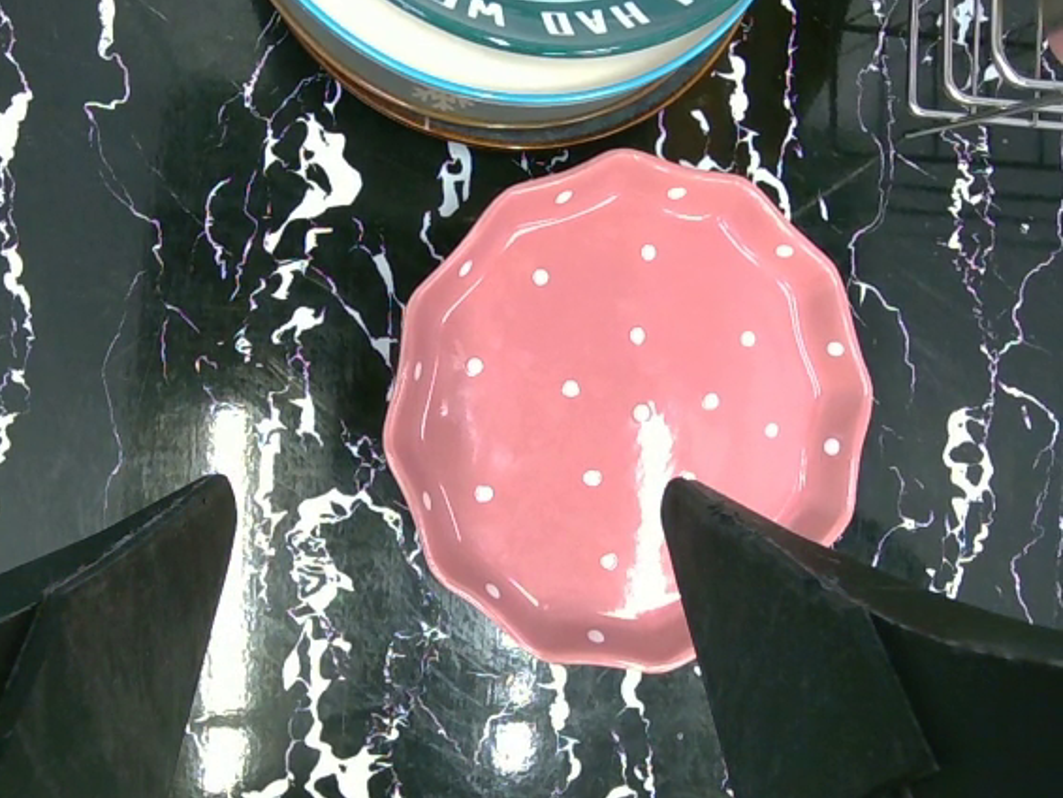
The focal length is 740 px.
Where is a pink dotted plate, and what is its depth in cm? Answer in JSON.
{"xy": [631, 330], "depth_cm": 29.0}
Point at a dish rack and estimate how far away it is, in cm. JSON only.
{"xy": [981, 57], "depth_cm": 33.8}
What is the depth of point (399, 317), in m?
0.31
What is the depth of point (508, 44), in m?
0.22
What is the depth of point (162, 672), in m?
0.11
